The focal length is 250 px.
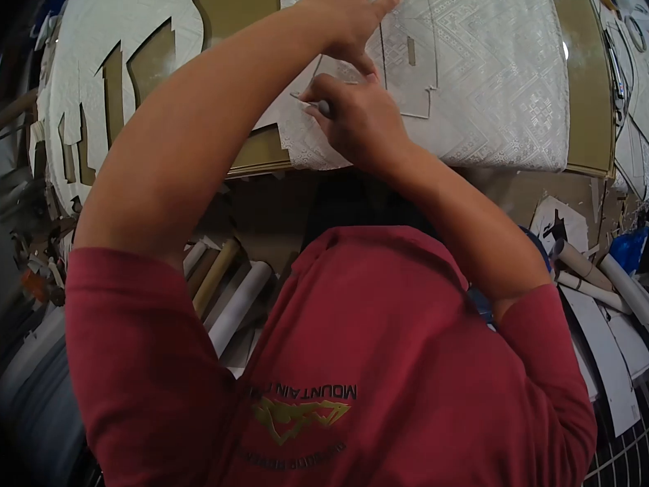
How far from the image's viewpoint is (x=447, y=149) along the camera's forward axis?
0.281 m

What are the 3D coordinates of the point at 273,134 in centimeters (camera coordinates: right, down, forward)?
(-7.4, -15.3, 32.9)

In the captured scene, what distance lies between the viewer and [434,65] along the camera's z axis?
235 millimetres

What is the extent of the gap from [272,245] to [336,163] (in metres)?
1.303

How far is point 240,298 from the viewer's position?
1.432 m

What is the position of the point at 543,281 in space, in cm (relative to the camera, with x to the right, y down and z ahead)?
(23.9, 4.5, 19.8)

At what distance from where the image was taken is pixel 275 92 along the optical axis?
0.162 meters

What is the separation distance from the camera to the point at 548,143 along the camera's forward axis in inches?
9.00

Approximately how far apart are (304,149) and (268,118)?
0.236ft

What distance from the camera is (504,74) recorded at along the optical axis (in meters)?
0.213

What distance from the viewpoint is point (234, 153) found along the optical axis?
16.1 centimetres

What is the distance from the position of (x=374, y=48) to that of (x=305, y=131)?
148 mm

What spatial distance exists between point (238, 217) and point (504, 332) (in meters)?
1.484

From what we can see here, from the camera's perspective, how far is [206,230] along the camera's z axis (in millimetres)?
1625

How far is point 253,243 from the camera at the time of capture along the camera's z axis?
1.576 metres

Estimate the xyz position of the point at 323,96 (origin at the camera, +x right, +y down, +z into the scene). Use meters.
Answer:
(-0.003, -0.138, 0.210)
